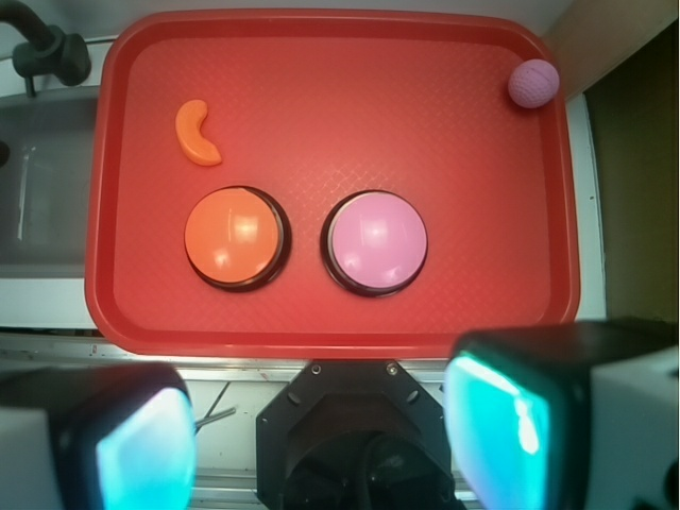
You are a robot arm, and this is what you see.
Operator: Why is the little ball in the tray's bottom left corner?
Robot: The little ball is actually at the top right corner of the tray, and the photo doesn't show why it was put there.
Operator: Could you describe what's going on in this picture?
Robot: A camera looks down on a tray holding two round, dome-topped buttons, a small curved piece and a little textured ball. Part of a grey sink and a dark tap can be seen at the left. Along the bottom edge are the dark parts of a gripper, with glowing blue-green surfaces on its two fingers.
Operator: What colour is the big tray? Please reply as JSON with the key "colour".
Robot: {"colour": "red"}
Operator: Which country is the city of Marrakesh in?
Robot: Marrakesh is in Morocco.
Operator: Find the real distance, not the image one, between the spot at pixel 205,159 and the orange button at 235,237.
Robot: I'd say 0.08 m.
